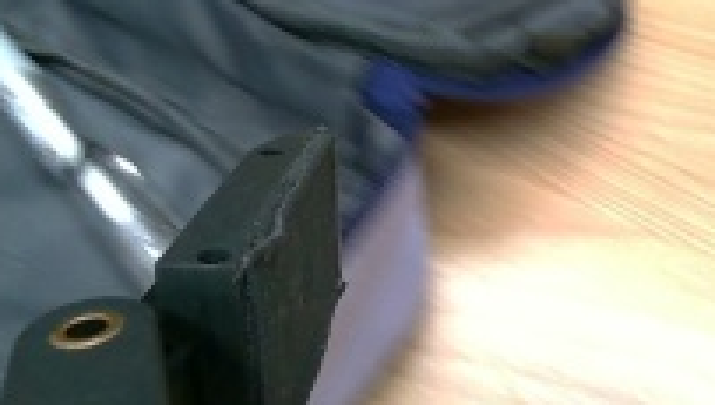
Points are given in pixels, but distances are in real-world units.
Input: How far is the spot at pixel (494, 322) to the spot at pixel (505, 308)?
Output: The spot at pixel (494, 322) and the spot at pixel (505, 308) are 4 mm apart.
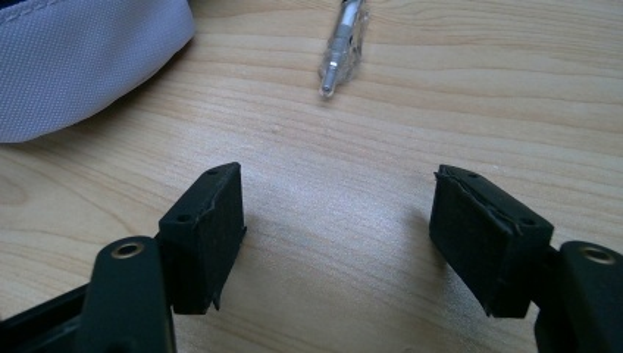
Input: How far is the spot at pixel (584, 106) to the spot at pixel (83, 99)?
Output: The spot at pixel (584, 106) and the spot at pixel (83, 99) are 191 mm apart.
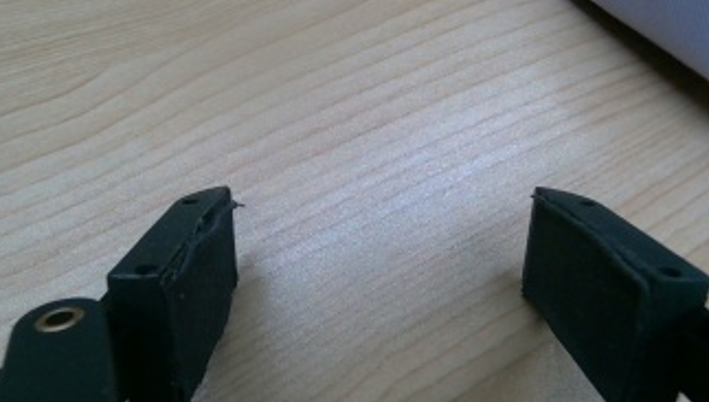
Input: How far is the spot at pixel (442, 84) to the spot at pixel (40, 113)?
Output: The spot at pixel (442, 84) and the spot at pixel (40, 113) are 112 mm apart.
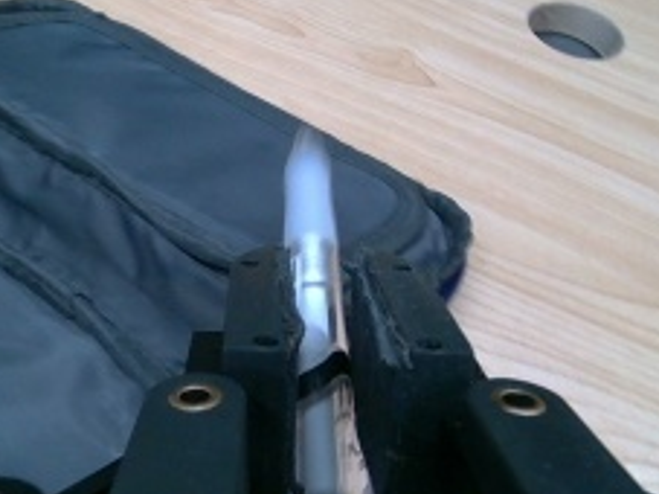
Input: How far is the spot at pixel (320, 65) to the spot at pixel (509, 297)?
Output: The spot at pixel (320, 65) and the spot at pixel (509, 297) are 138 mm apart.
